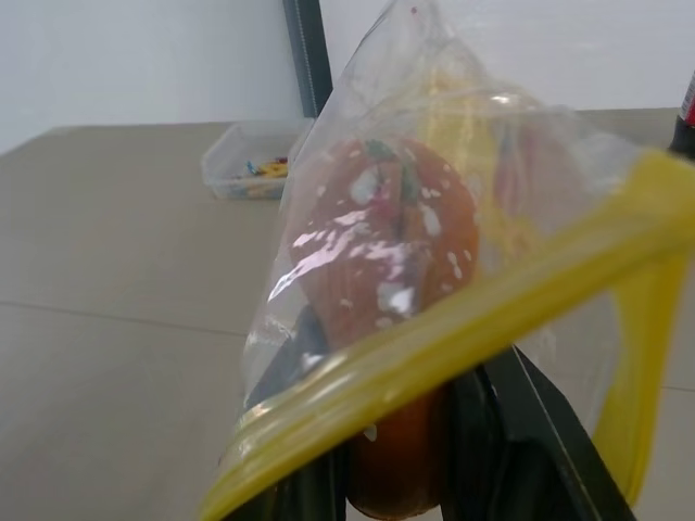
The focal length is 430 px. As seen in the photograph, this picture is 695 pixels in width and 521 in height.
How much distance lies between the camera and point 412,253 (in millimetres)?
69

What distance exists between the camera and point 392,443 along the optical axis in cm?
6.5

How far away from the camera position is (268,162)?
1.547 feet

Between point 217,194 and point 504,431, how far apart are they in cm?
44.1

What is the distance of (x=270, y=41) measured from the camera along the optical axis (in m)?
0.80

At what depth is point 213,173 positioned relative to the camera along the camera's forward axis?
0.48m

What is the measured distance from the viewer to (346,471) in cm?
6.6

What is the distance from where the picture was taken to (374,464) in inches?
2.60

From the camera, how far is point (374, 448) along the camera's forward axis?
65 millimetres

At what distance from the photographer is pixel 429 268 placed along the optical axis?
6.9 centimetres

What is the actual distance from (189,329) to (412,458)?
266mm

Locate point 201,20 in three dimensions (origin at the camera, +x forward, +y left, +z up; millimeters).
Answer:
(786, 260, 449)

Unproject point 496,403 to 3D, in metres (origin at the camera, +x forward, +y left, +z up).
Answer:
(0.060, -0.022, -0.020)

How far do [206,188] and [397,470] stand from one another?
458 mm

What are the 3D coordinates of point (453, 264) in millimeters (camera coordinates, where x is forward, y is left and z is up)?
(71, -18, 0)
